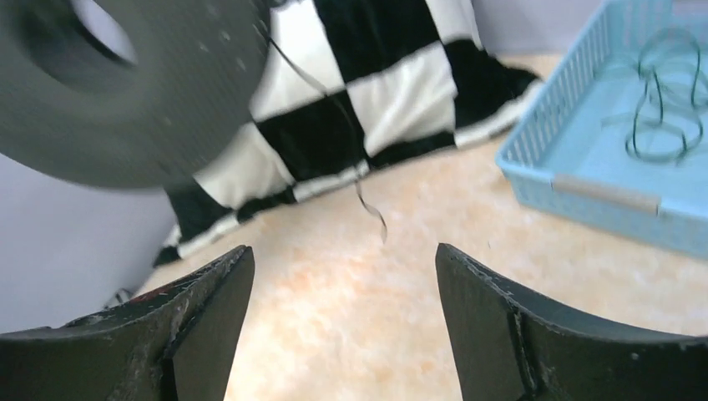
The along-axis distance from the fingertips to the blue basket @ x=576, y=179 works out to 14 cm.
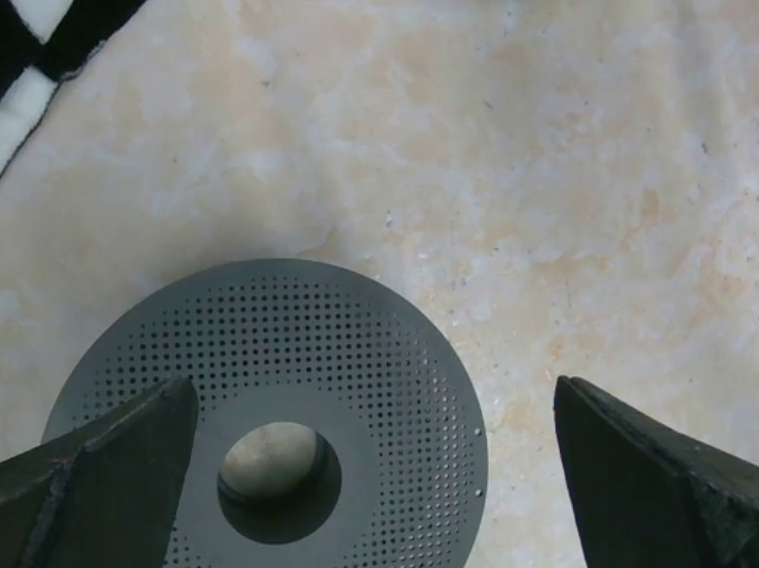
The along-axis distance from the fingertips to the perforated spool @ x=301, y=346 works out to 8 cm.
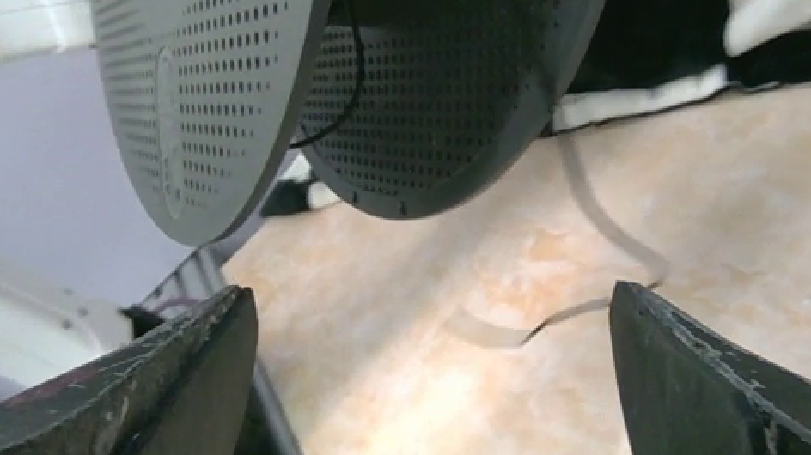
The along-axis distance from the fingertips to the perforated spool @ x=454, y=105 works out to 6 cm.
